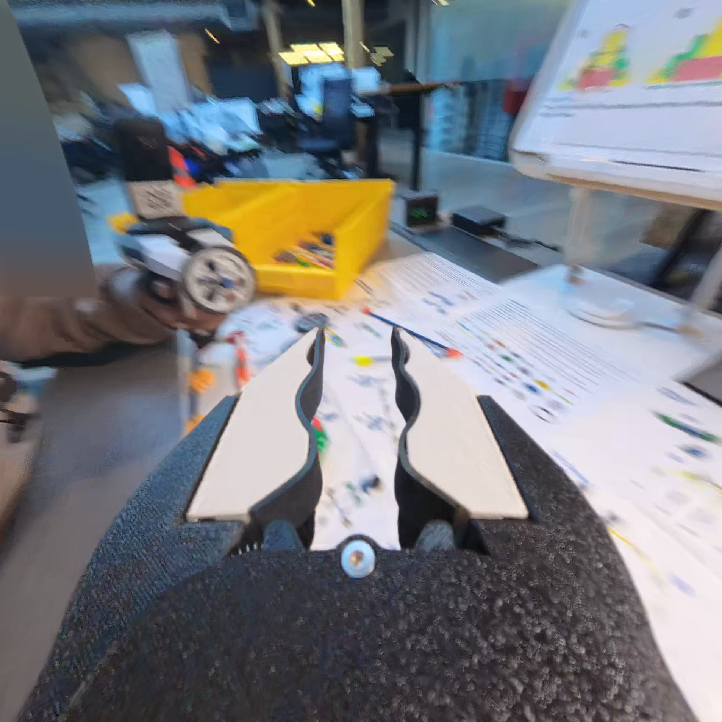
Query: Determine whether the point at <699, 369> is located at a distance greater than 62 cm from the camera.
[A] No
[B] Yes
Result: A
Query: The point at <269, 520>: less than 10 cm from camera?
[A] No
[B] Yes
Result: B
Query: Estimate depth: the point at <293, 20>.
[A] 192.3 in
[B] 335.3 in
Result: A
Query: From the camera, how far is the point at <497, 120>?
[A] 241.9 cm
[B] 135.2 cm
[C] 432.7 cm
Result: C
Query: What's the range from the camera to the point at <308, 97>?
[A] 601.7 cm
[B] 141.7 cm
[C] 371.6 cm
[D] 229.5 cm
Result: C
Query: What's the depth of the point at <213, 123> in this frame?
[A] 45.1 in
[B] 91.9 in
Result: B
